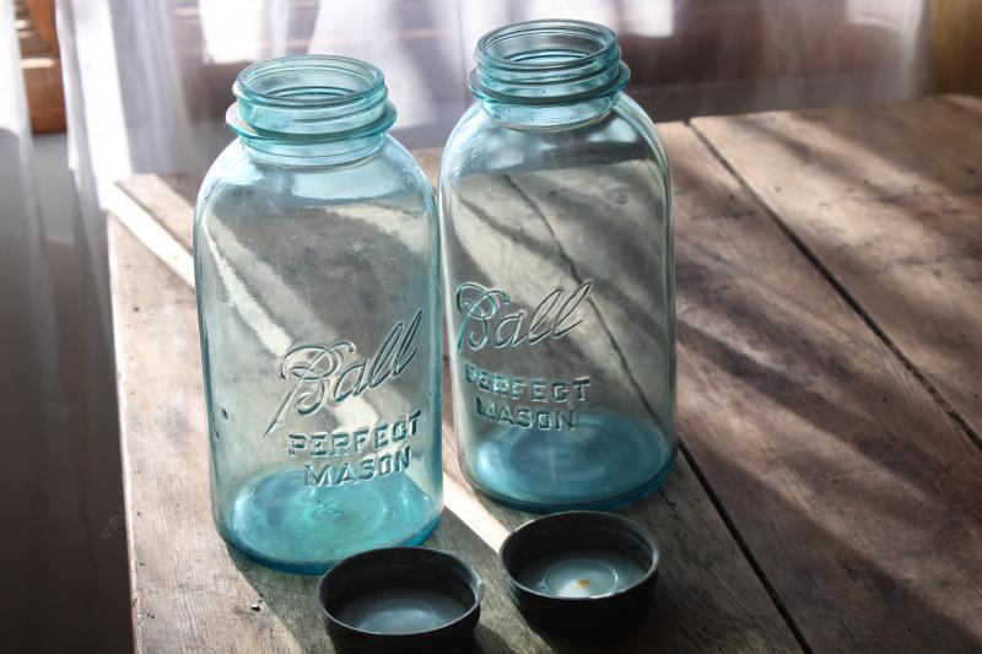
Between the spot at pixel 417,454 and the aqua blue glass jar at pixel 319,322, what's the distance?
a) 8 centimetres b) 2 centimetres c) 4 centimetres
a) 8 centimetres
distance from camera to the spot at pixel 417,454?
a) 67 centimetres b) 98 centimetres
b) 98 centimetres
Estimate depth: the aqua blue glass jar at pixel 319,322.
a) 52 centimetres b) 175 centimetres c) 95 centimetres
c) 95 centimetres
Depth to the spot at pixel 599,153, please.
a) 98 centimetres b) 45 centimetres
a) 98 centimetres
